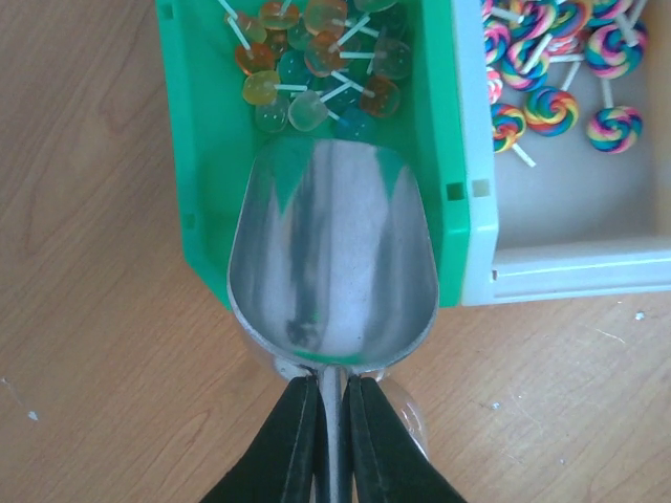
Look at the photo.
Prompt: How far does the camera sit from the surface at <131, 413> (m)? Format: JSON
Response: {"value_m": 0.278}

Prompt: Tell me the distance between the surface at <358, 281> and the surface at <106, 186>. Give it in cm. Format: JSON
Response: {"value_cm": 21.9}

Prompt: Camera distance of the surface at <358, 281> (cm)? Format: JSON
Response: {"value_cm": 12.3}

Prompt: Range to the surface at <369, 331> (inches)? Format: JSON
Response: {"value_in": 4.4}

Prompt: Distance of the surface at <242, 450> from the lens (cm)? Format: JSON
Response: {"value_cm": 26.8}

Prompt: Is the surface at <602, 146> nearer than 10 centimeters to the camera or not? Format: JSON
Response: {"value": false}

